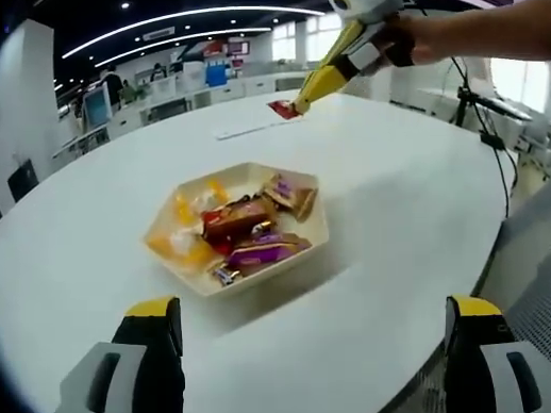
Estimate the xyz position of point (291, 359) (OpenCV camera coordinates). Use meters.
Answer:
(0.008, 0.115, 0.141)

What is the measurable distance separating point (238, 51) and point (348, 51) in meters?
5.428

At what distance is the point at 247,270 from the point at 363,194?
0.199 m

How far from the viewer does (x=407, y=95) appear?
3.679 metres

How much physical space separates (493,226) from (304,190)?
0.937 ft

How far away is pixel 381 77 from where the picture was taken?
11.010 feet

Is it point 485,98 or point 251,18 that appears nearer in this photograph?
point 485,98

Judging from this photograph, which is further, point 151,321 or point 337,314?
point 337,314

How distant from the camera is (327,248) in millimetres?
231

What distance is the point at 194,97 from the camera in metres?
2.699

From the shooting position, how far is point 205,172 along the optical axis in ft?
1.324

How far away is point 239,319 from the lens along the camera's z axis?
0.174 m

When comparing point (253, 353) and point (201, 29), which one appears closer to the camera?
point (253, 353)

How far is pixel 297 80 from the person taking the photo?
2862 mm

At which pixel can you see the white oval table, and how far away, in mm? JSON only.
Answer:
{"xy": [410, 197], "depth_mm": 286}

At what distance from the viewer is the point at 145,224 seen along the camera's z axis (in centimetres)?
29.5

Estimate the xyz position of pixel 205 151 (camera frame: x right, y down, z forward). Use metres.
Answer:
(-0.166, -0.126, 0.499)

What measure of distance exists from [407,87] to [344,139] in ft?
15.234

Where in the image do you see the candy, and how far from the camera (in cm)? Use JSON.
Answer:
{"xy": [282, 111], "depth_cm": 24.9}
